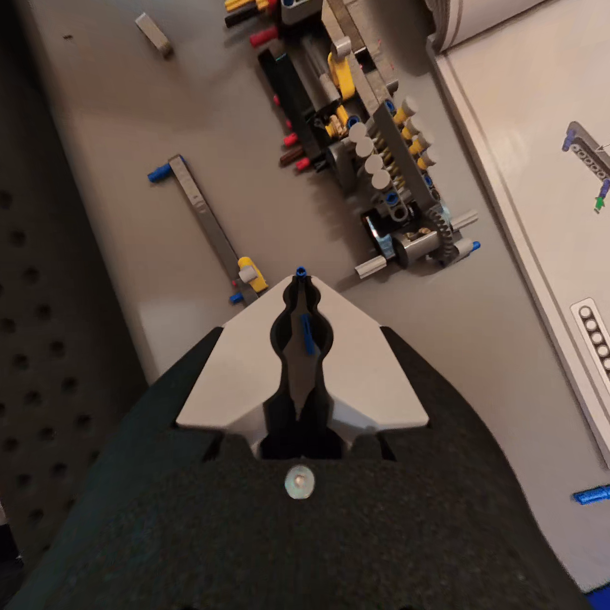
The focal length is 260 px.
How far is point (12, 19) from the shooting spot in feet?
0.498

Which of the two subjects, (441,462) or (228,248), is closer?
(441,462)

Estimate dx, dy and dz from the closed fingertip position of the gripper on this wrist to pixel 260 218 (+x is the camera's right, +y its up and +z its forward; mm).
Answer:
(-27, 38, 4)

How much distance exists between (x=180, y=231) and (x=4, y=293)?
0.099m

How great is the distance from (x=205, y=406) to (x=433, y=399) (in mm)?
61

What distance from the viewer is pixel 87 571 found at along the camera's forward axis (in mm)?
39

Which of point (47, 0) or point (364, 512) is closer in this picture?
point (364, 512)

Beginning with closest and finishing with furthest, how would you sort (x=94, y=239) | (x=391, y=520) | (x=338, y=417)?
1. (x=391, y=520)
2. (x=338, y=417)
3. (x=94, y=239)

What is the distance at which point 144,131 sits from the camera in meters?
0.158

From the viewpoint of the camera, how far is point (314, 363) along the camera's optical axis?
15.7 centimetres

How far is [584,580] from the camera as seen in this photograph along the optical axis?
5.98 inches

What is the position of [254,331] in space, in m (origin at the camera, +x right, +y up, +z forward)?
(-0.019, -0.010, 0.094)

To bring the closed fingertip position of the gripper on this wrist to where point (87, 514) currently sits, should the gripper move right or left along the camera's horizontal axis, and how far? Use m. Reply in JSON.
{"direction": "left", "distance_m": 0.040}

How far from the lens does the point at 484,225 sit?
0.495 ft

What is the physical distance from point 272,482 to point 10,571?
0.314 m

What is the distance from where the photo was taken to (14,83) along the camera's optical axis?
14.5 cm

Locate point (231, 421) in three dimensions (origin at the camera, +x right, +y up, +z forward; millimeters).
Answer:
(-18, -29, 64)

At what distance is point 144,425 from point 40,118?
0.653ft

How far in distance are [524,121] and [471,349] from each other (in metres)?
0.133

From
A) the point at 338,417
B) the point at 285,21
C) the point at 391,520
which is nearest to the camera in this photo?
the point at 391,520

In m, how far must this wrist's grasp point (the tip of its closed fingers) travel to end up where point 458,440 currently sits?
0.110

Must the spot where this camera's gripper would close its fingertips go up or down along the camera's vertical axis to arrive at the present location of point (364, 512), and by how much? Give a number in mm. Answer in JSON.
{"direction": "down", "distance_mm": 52}

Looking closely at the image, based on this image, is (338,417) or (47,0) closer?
(338,417)

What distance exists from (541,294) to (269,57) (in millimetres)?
207

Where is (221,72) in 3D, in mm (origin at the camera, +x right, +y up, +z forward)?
(-51, 141, 155)

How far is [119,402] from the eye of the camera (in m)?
0.145

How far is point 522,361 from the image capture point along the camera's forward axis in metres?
0.152
